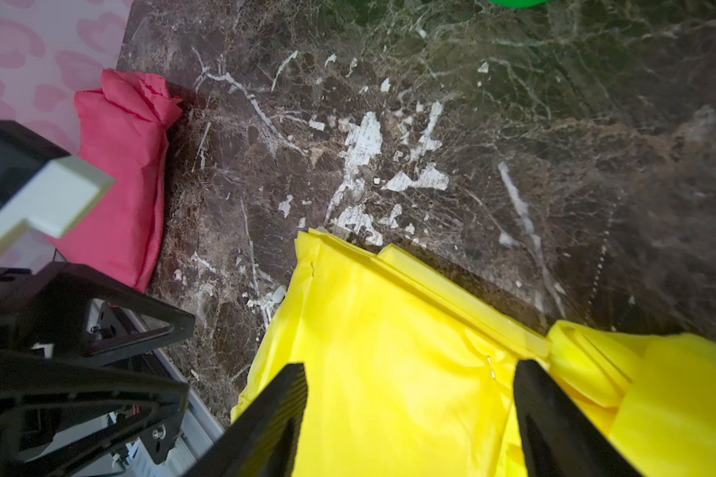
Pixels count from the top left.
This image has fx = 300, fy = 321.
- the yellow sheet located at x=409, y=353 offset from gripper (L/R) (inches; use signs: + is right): 0.1
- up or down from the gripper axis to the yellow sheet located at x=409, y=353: down
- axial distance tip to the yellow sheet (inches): 2.5
